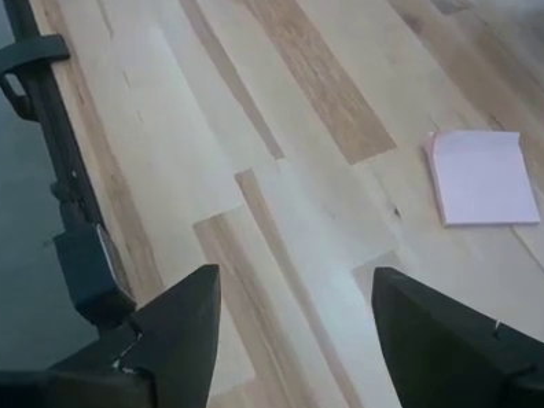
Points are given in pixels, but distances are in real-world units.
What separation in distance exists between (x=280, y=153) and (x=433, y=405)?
282mm

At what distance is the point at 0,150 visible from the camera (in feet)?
4.029

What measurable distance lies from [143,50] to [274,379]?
0.946 ft

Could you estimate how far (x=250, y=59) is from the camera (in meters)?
0.391

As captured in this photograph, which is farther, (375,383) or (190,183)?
(190,183)

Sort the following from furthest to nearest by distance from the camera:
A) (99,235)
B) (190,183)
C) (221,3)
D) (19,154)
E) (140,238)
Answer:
(19,154) → (221,3) → (190,183) → (140,238) → (99,235)

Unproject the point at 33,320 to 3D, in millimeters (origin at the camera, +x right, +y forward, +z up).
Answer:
(-566, 1029, -278)

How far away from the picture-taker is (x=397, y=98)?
389 mm

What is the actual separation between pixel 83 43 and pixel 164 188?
16.4 cm

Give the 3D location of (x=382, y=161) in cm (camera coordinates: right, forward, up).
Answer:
(8.7, 35.6, 3.4)

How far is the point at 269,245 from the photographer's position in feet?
1.027

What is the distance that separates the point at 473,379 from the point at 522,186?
33.1 centimetres

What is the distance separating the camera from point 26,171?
1.207 meters

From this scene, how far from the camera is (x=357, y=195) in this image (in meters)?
0.339

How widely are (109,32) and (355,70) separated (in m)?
0.220

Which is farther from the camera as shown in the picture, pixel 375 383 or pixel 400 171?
pixel 400 171

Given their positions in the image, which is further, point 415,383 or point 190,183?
point 190,183

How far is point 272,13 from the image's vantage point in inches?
16.58

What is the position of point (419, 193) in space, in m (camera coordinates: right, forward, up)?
(0.113, 0.347, 0.008)

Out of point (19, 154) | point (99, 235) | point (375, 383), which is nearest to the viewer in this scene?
point (99, 235)

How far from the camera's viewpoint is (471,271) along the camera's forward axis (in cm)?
32.1

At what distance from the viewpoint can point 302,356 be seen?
28.1 centimetres

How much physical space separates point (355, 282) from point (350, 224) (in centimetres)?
4.3
